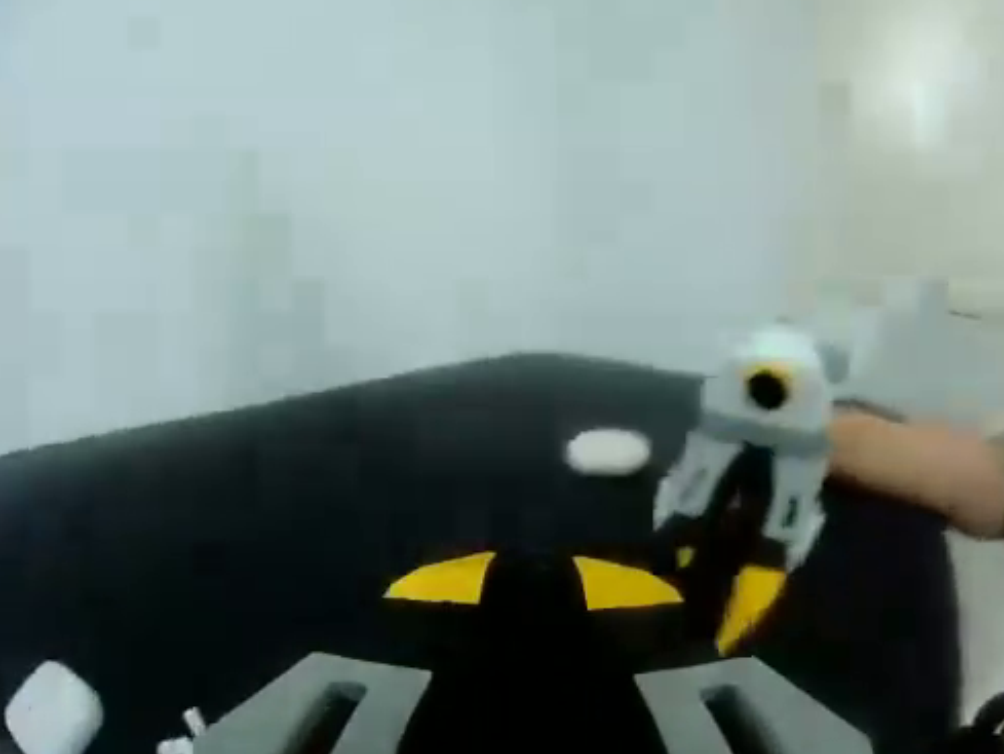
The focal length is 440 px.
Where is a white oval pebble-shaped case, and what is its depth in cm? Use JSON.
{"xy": [608, 450], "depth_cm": 32.9}
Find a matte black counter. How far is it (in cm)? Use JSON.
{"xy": [235, 510], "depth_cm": 24.2}
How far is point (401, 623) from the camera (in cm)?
7.2
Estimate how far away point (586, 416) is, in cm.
48.1
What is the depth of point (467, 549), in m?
0.233
